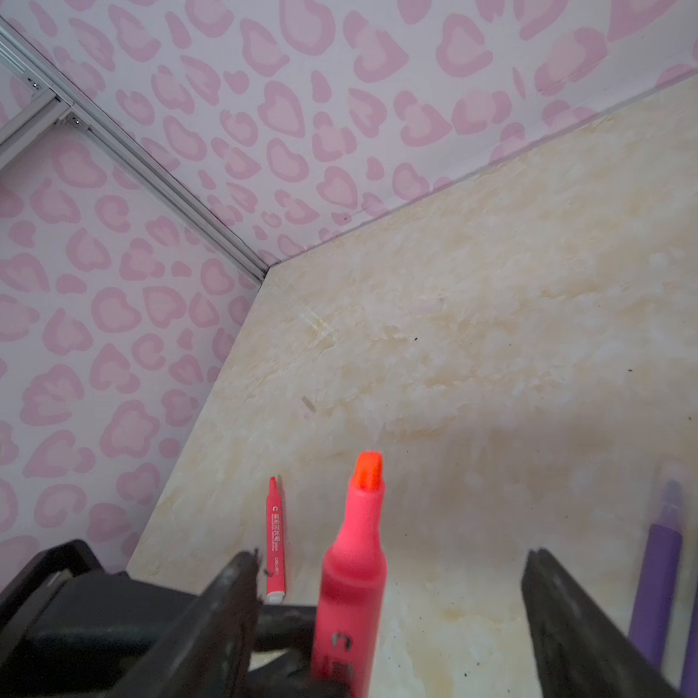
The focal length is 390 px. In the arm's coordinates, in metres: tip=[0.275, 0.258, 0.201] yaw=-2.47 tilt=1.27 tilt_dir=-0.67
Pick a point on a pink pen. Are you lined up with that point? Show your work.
Pink pen: at (342, 648)
Going straight down, the gripper lands at: (383, 574)
Error right in the image ≈ -0.013 m
Error up in the image ≈ -0.013 m
Image right, in the arm's axes = (cos(yaw), sin(yaw)) = (cos(-2.47), sin(-2.47)) = (-0.783, -0.622)
Image up, in the arm's axes = (-sin(yaw), cos(yaw)) = (0.622, -0.783)
Move = error right · image right + error up · image up = -0.013 · (-0.783, -0.622) + (-0.013) · (0.622, -0.783) = (0.002, 0.018) m
Target = tip + move = (0.275, 0.258) + (0.002, 0.018) = (0.277, 0.276) m
Distance to move = √(0.002² + 0.018²) = 0.018 m
Lined up (within 0.02 m)? 0.018 < 0.02, so yes
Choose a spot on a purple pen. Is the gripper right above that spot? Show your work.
Purple pen: at (649, 623)
Going straight down, the gripper lands at: (383, 574)
Error right in the image ≈ 0.032 m
Error up in the image ≈ 0.009 m (measured parallel to the ground, though from here the point appears below the landing spot)
Image right, in the arm's axes = (cos(yaw), sin(yaw)) = (cos(-2.47), sin(-2.47)) = (-0.783, -0.622)
Image up, in the arm's axes = (-sin(yaw), cos(yaw)) = (0.622, -0.783)
Move = error right · image right + error up · image up = 0.032 · (-0.783, -0.622) + 0.009 · (0.622, -0.783) = (-0.019, -0.027) m
Target = tip + move = (0.275, 0.258) + (-0.019, -0.027) = (0.256, 0.231) m
Distance to move = √((-0.019)² + (-0.027)²) = 0.033 m
Lined up (within 0.02 m)? 0.033 ≥ 0.02, so no
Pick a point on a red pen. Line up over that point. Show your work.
Red pen: at (277, 568)
Going straight down, the gripper lands at: (383, 574)
Error right in the image ≈ -0.256 m
Error up in the image ≈ 0.076 m
Image right, in the arm's axes = (cos(yaw), sin(yaw)) = (cos(-2.47), sin(-2.47)) = (-0.783, -0.622)
Image up, in the arm's axes = (-sin(yaw), cos(yaw)) = (0.622, -0.783)
Move = error right · image right + error up · image up = -0.256 · (-0.783, -0.622) + 0.076 · (0.622, -0.783) = (0.248, 0.100) m
Target = tip + move = (0.275, 0.258) + (0.248, 0.100) = (0.523, 0.358) m
Distance to move = √(0.248² + 0.100²) = 0.267 m
Already lined up (within 0.02 m)? 0.267 ≥ 0.02, so no
